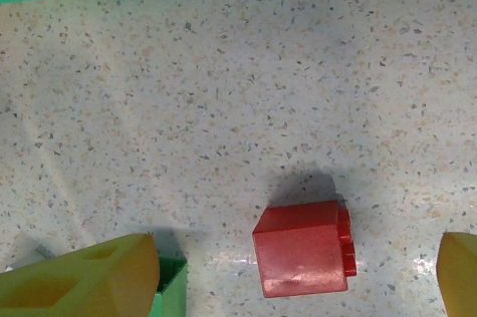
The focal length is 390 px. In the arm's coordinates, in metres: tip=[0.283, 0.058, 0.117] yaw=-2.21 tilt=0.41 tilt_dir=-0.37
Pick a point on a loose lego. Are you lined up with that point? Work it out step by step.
Loose lego: pixel (304, 249)
Where the gripper would land: (320, 161)
Gap right in the image ≈ -0.006 m
Gap up in the image ≈ -0.033 m
Image right, in the arm's axes = (cos(yaw), sin(yaw)) = (cos(-2.21), sin(-2.21)) = (-0.597, -0.803)
Image up, in the arm's axes = (-sin(yaw), cos(yaw)) = (0.803, -0.597)
Move = gap right · image right + gap up · image up = -0.006 · (-0.597, -0.803) + (-0.033) · (0.803, -0.597) = (-0.023, 0.025) m
New position = tip + move = (0.283, 0.058) + (-0.023, 0.025) = (0.260, 0.083) m
Length of the move = √((-0.023)² + 0.025²) = 0.034 m
Lined up (within 0.02 m)? 0.034 ≥ 0.02, so no
